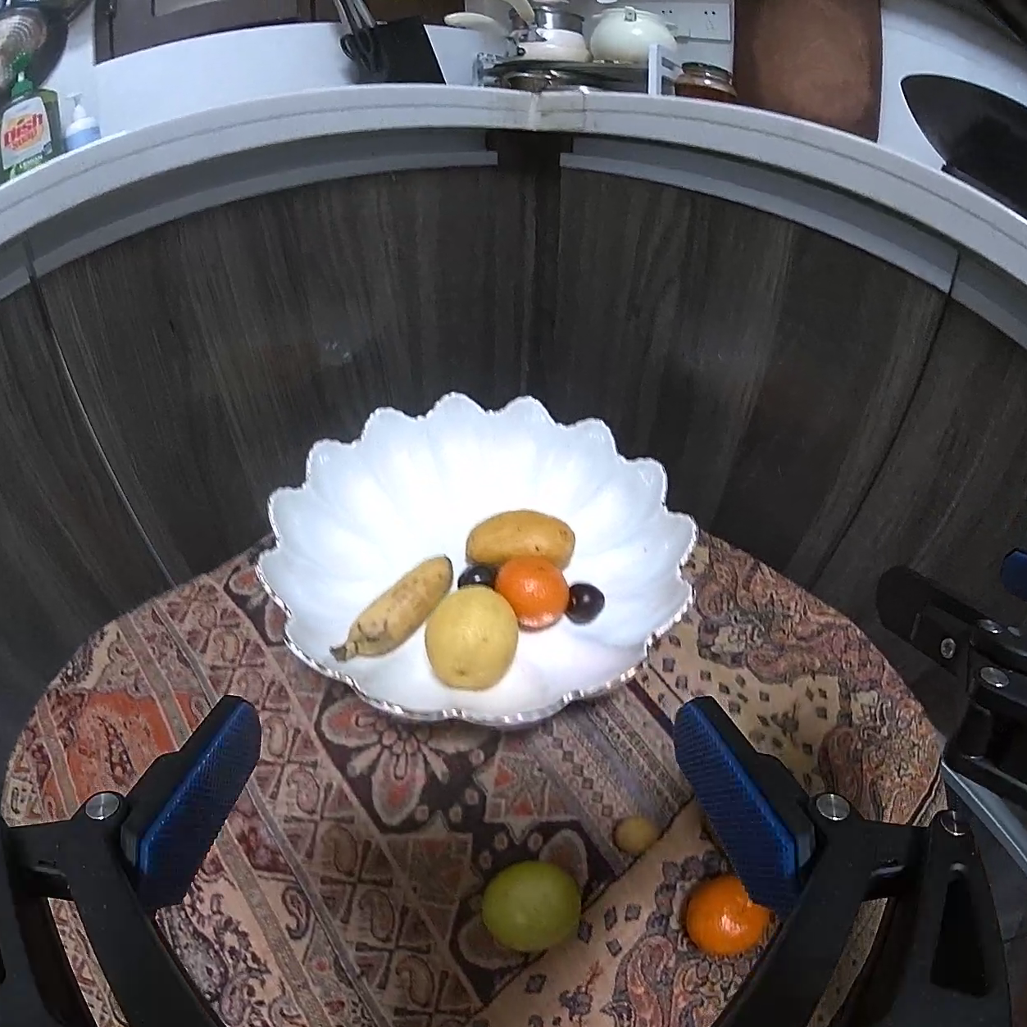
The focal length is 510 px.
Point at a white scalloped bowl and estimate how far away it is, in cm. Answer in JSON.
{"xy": [397, 497], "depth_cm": 39.0}
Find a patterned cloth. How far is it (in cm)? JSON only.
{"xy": [329, 930], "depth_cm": 20.4}
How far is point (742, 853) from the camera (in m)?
0.070
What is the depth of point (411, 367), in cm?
46.3
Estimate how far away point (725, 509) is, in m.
0.419
